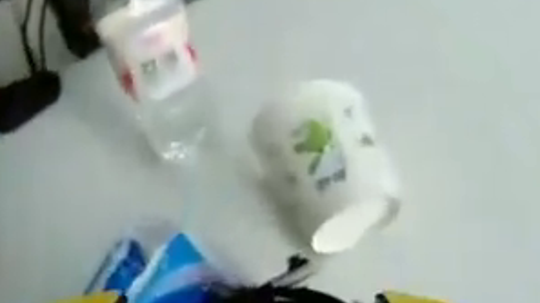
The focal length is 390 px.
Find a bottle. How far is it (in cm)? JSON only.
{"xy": [137, 4], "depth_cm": 21.0}
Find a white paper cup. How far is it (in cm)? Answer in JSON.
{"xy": [331, 176], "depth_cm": 18.2}
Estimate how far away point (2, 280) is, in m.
0.23
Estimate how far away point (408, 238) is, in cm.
20.0
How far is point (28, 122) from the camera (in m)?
0.38
